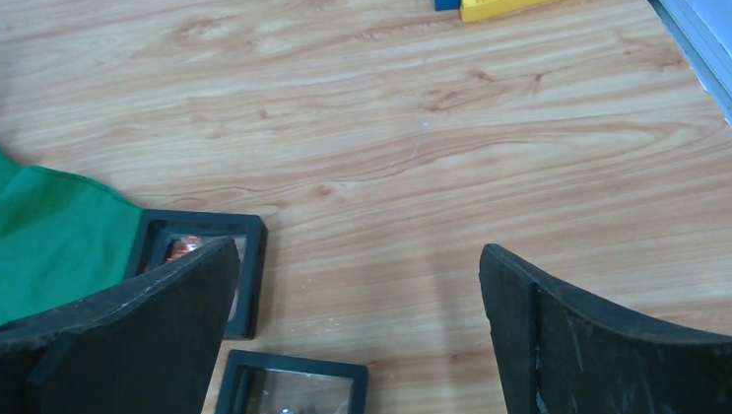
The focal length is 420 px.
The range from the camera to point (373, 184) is 27cm.
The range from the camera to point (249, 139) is 30cm.
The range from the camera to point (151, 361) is 9cm.
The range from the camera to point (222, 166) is 30cm.
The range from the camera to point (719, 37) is 31cm.
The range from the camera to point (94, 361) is 8cm.
